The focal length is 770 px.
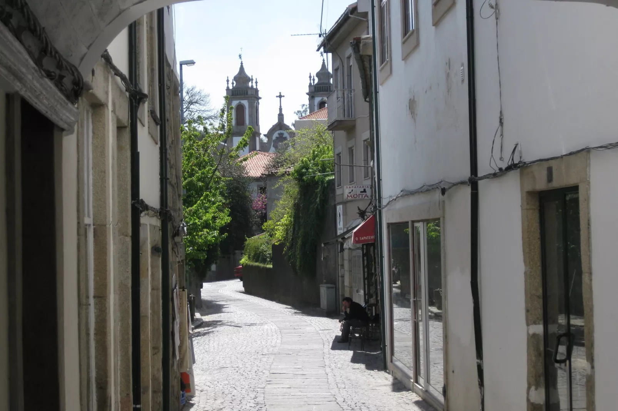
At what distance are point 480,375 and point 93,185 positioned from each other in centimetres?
442

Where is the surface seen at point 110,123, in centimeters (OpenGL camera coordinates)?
(-154, 64, -599)

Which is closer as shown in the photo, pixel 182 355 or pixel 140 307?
pixel 140 307

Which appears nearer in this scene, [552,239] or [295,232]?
[552,239]

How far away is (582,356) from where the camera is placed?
565 cm

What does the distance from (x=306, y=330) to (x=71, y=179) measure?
16767 mm

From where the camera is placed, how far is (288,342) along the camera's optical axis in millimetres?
17891

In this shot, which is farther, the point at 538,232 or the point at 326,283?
the point at 326,283

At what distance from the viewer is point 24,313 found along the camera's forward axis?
3646mm

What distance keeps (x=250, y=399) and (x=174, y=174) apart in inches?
176

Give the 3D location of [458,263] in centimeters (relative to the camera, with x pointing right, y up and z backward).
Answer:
(168, -66, -867)

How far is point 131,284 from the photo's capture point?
22.8ft

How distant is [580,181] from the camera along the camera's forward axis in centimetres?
538

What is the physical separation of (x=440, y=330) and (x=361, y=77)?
7855mm

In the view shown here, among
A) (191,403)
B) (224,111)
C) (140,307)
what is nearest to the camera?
(140,307)

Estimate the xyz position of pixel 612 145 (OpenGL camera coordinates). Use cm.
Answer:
(192, 38, -488)

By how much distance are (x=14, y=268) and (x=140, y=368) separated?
13.4ft

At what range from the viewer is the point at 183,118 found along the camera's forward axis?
3177 cm

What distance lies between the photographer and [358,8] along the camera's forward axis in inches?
692

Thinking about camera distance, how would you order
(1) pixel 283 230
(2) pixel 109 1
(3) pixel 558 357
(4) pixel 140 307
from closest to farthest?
(2) pixel 109 1 < (3) pixel 558 357 < (4) pixel 140 307 < (1) pixel 283 230

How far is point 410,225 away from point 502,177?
3863mm

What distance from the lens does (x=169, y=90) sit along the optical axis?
11.9 meters

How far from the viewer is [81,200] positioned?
4828mm
